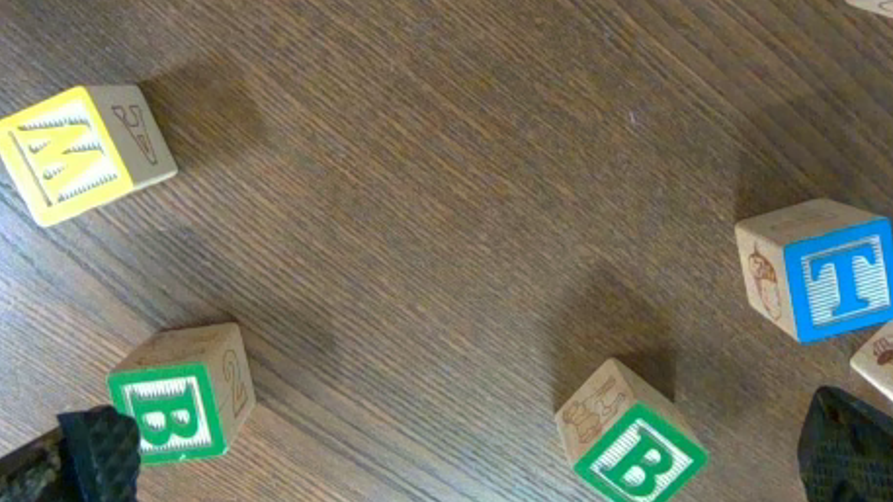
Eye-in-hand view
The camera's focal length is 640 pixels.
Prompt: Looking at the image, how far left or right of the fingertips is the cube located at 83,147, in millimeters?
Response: 97 millimeters to the left.

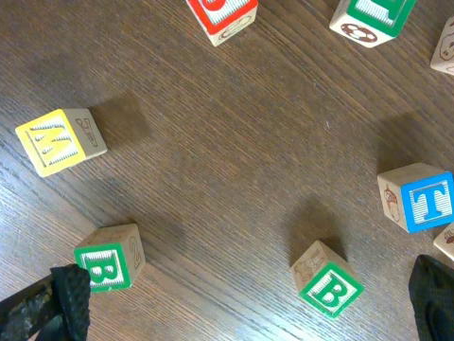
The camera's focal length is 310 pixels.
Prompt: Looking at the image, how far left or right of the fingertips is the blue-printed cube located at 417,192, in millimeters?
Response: 102 millimeters to the right.

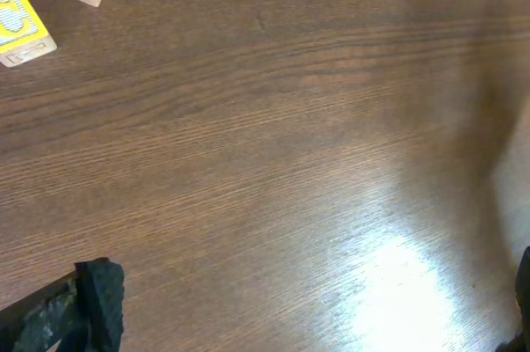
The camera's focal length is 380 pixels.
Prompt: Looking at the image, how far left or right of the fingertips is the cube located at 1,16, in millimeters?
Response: 166 millimeters to the left.

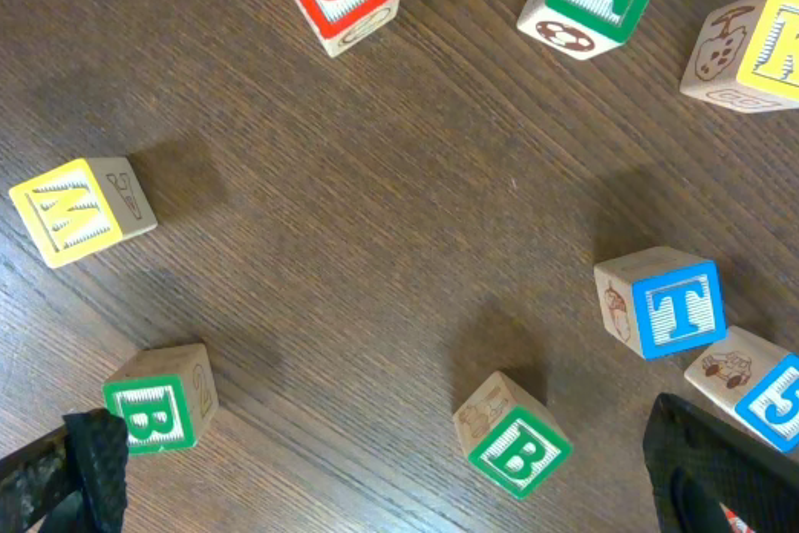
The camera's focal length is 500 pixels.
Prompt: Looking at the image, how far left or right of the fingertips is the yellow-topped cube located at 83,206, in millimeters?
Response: 98 millimeters to the left.

